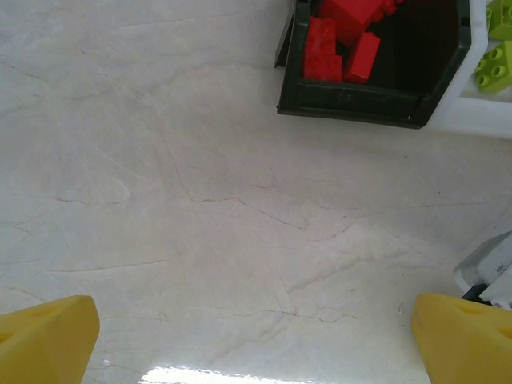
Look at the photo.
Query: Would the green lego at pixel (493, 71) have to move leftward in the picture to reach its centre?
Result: yes
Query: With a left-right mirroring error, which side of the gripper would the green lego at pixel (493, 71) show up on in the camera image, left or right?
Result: left
